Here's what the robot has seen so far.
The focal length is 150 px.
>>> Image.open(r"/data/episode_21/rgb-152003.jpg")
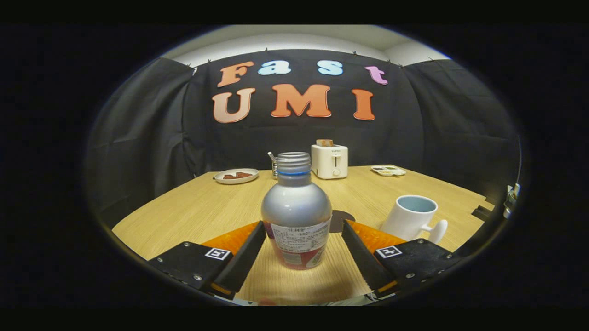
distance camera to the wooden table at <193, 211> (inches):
11.1
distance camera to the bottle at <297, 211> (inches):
4.4
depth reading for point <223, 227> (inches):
9.1
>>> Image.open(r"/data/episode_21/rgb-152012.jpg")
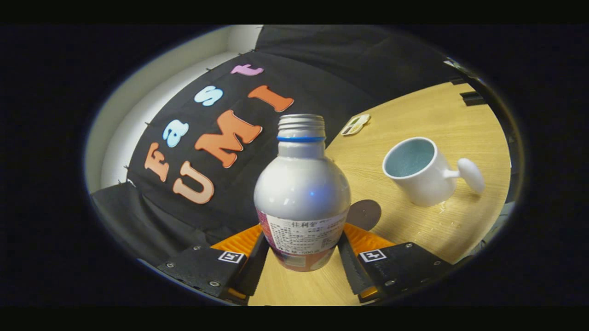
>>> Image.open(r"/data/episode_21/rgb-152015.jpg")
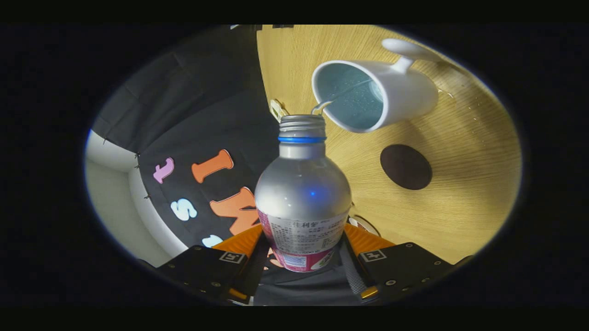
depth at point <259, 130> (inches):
25.6
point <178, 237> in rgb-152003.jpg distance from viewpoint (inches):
7.0
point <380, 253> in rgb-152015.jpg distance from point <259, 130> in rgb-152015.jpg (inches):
26.9
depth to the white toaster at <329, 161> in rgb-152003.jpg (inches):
21.3
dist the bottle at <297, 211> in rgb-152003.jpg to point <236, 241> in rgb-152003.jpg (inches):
2.2
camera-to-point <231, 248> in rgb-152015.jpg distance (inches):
3.4
